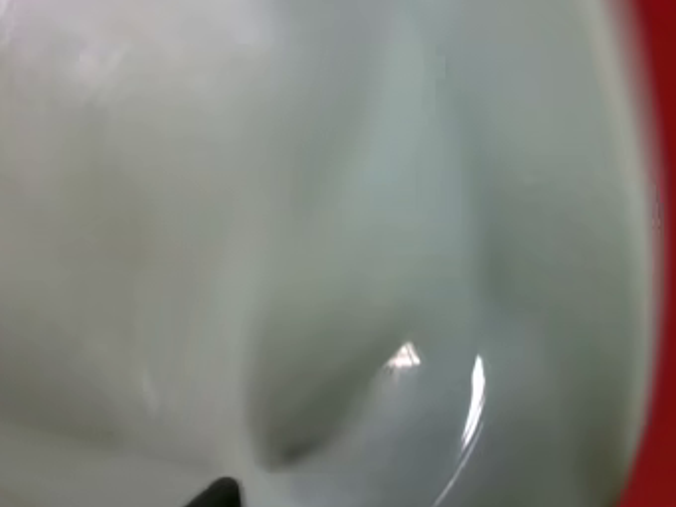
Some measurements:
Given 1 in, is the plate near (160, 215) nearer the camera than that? no
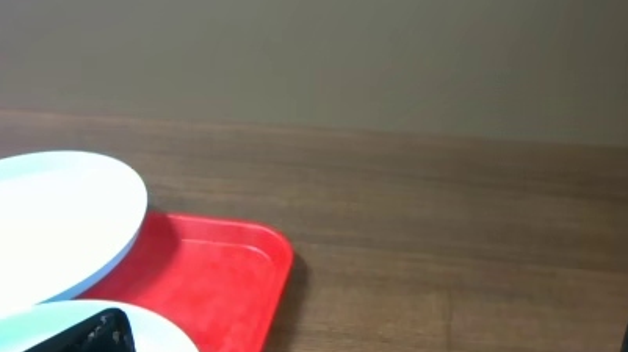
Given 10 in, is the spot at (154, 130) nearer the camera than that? no
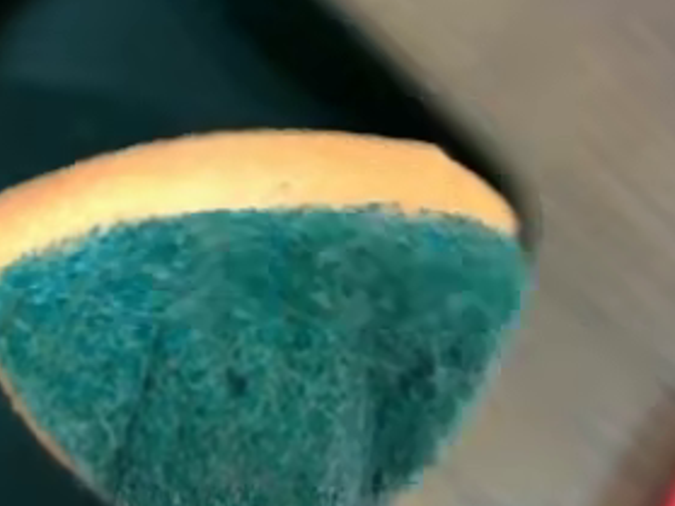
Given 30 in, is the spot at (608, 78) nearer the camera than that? yes
